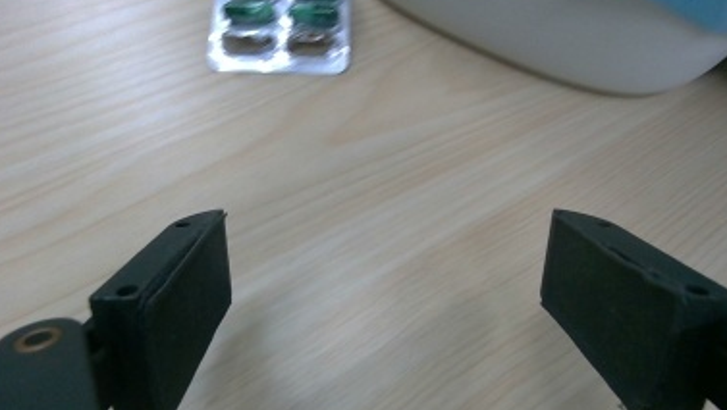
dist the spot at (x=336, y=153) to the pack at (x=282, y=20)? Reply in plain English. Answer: That's roughly 2.6 in.
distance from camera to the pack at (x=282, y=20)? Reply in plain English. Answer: It's roughly 6.8 in from the lens.
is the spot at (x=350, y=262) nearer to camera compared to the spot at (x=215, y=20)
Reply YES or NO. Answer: YES
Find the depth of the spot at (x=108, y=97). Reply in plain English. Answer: 6.3 in from the camera.
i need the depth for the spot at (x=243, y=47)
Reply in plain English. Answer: 6.8 in or so.
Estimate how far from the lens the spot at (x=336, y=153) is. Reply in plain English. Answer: About 6.1 in from the camera.
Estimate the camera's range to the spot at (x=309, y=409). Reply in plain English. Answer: About 4.2 in from the camera.
